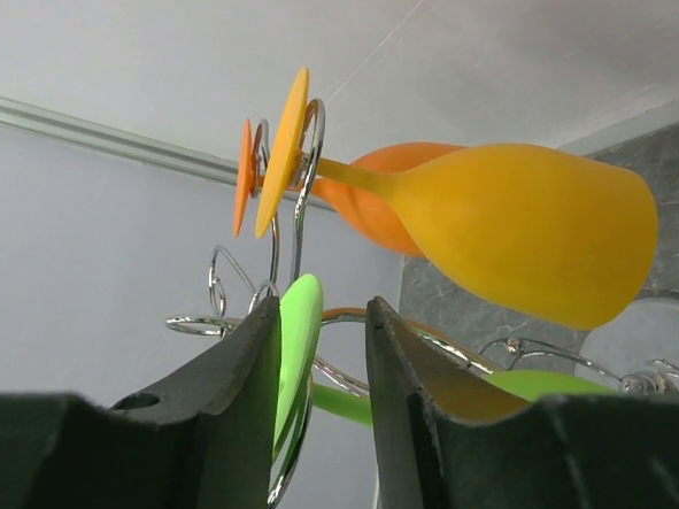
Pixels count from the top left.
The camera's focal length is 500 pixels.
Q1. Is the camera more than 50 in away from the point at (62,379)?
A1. No

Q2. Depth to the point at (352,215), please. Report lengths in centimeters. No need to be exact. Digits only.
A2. 32

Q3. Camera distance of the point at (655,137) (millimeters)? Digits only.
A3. 433

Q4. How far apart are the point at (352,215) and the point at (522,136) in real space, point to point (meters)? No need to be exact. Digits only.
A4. 0.32

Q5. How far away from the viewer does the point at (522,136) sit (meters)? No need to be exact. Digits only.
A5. 0.55

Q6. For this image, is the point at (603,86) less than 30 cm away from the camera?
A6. No

